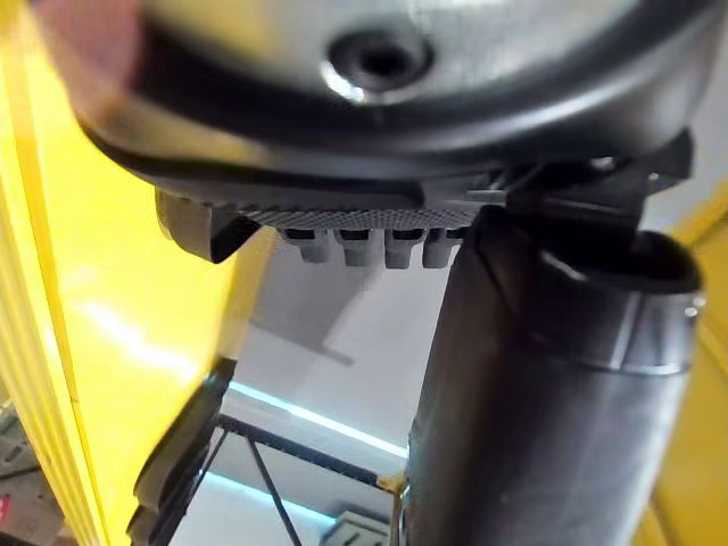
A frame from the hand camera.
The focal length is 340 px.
**Question:** Point (427, 206) or point (217, 360), farther from camera?
A) point (427, 206) B) point (217, 360)
**Answer:** B

**Question:** depth of point (421, 140)
A) 4.6 cm B) 7.0 cm
**Answer:** A

**Question:** Which one is more distant from the lens: point (428, 518) or point (63, 205)?
A) point (63, 205) B) point (428, 518)
**Answer:** A

